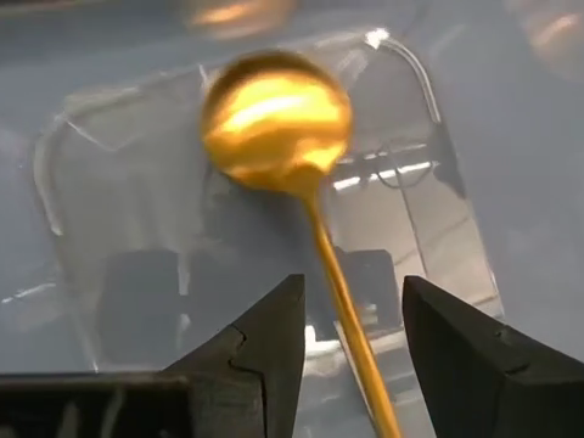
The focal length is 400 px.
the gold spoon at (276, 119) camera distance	122 millimetres
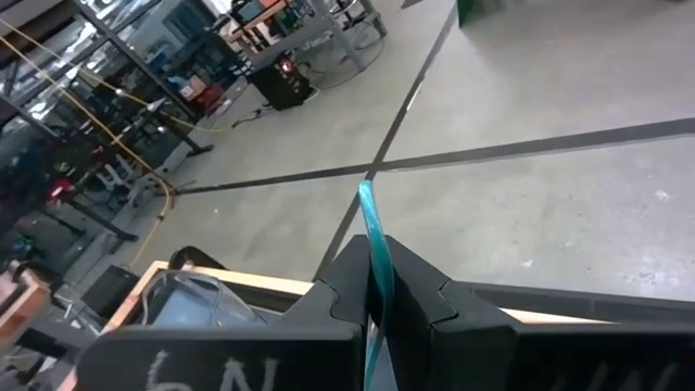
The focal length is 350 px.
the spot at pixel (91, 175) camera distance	3432 millimetres
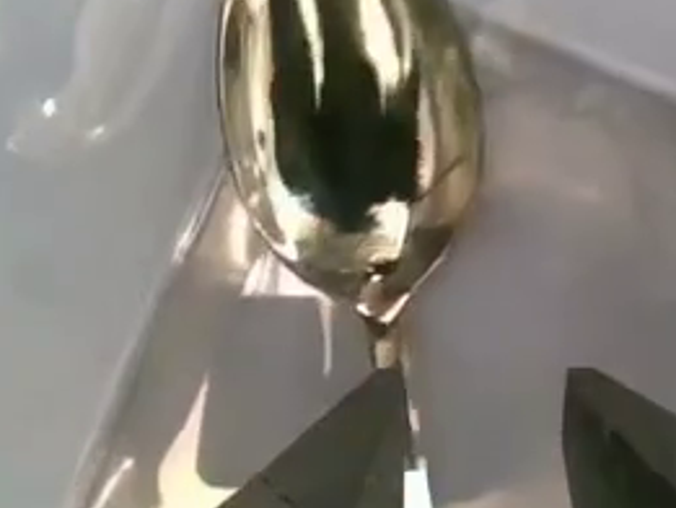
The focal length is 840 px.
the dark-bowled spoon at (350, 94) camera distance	132 millimetres
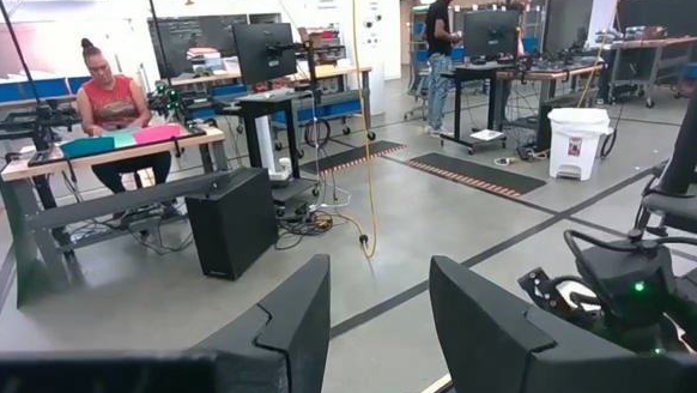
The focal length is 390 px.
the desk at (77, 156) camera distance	2267 millimetres
